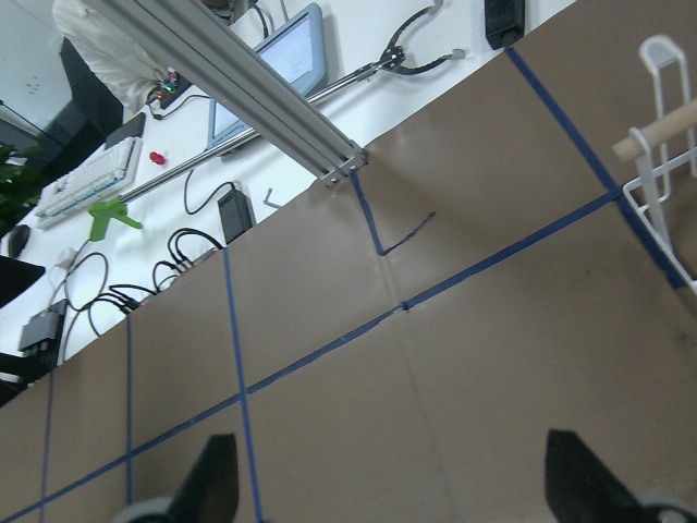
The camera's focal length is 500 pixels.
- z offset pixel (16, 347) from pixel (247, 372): 65.2 centimetres.
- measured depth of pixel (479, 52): 70.5 centimetres.
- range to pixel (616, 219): 45.0 centimetres.
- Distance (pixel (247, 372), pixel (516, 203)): 41.0 centimetres.
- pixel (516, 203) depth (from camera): 51.4 centimetres.
